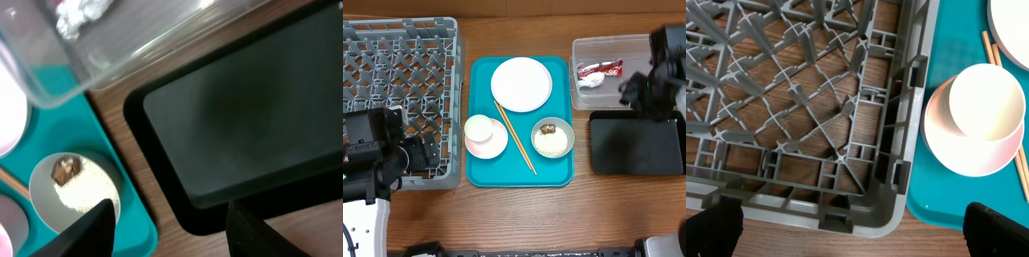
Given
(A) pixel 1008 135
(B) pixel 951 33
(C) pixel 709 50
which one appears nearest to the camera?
(A) pixel 1008 135

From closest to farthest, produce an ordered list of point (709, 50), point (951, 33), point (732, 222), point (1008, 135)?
point (732, 222) → point (1008, 135) → point (709, 50) → point (951, 33)

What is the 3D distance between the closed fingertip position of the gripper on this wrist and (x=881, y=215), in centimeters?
13.3

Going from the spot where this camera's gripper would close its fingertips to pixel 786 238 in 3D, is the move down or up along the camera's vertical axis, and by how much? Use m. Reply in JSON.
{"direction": "down", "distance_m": 0.103}

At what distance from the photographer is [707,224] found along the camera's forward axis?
7.2 centimetres

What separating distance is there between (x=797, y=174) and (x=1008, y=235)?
0.25 metres

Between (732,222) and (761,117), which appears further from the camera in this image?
(761,117)

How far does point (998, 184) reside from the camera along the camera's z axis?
0.32 m

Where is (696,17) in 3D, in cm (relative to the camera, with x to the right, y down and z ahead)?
(-14.8, -10.3, 21.0)

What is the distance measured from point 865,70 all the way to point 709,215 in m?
0.26

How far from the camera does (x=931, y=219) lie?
291 mm

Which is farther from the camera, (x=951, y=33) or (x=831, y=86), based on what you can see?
(x=951, y=33)

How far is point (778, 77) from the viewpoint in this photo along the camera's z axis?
27.6 centimetres

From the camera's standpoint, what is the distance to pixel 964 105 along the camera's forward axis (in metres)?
0.22

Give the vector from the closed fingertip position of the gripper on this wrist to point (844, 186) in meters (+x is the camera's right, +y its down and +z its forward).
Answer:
(-0.013, 0.039, 0.196)

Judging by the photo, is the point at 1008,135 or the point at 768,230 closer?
the point at 1008,135

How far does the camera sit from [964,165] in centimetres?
26.7

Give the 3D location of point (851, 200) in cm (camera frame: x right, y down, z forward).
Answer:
(-0.6, 8.3, 26.8)

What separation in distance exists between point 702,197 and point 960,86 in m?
0.25

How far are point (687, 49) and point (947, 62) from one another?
32.4 centimetres

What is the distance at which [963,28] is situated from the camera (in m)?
0.32

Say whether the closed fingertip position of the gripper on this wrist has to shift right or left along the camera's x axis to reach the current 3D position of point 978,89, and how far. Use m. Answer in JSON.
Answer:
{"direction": "right", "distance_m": 0.120}

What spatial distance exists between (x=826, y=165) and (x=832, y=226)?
101 mm

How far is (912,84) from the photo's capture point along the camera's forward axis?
0.746 ft

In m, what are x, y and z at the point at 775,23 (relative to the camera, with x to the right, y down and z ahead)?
(-0.106, -0.134, 0.294)

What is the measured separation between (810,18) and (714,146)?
0.642ft

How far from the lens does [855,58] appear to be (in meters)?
0.24
